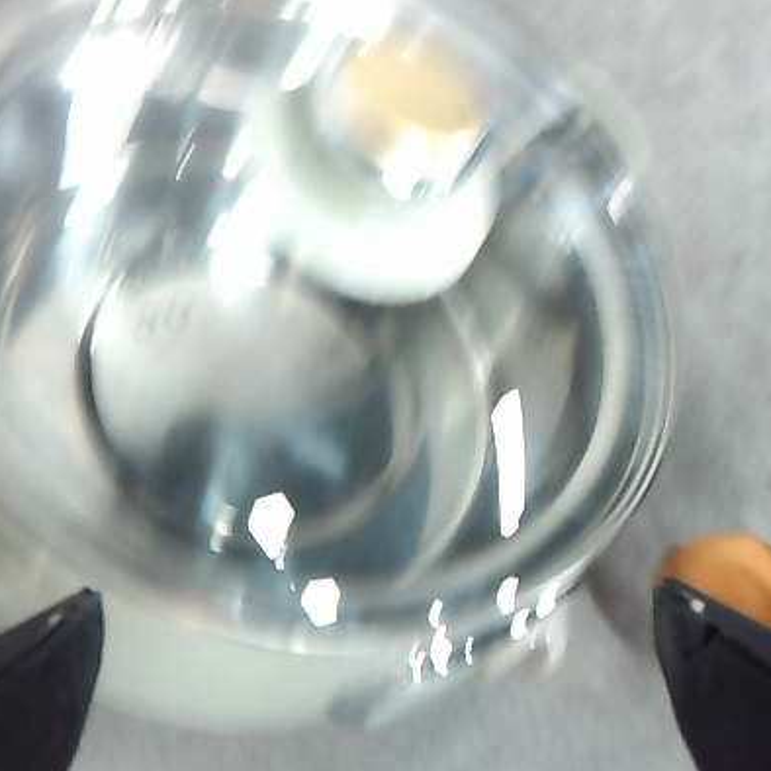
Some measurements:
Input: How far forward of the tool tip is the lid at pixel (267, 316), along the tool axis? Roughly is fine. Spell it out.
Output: Twenty-seven centimetres.
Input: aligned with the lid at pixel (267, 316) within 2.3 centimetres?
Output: No.
